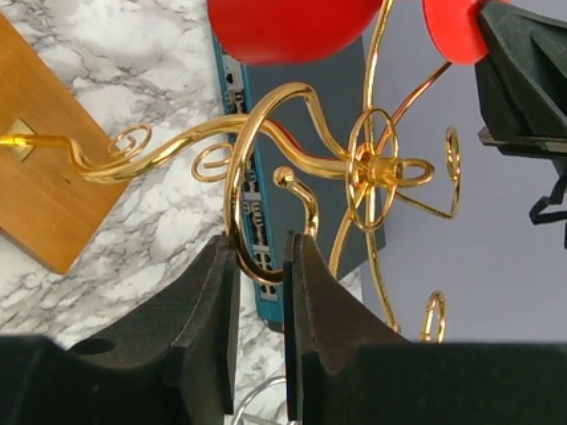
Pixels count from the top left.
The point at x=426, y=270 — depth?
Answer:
866mm
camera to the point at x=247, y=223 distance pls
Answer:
654mm
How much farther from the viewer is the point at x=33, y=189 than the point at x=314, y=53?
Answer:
110mm
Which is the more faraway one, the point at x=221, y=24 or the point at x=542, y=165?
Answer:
the point at x=542, y=165
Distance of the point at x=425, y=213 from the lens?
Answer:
847mm
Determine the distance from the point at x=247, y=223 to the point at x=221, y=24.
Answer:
351mm
